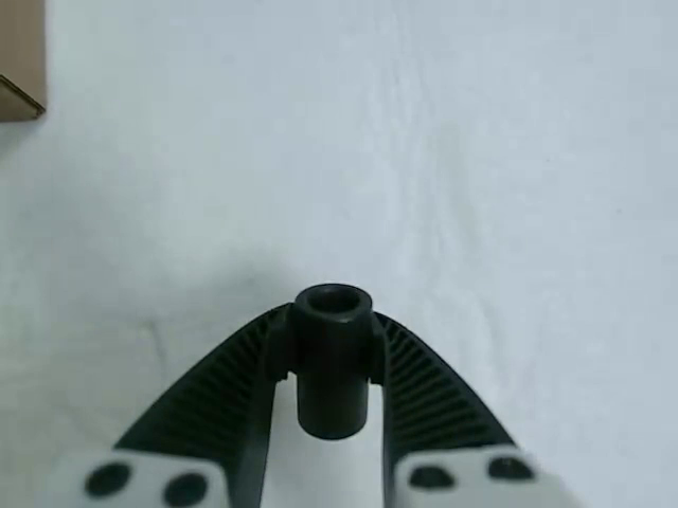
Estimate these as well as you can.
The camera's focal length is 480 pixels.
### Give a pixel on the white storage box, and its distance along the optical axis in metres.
No white storage box in view, so I can't say.

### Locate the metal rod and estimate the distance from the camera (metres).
The camera can't see the metal rod from here.

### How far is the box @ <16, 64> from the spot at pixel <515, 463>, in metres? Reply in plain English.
The Euclidean distance from the box @ <16, 64> to the spot at pixel <515, 463> measures 0.184 m.

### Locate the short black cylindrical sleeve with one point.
<332, 386>

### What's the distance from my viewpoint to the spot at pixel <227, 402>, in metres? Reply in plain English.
The distance from the camera to the spot at pixel <227, 402> comes out to 0.095 m.

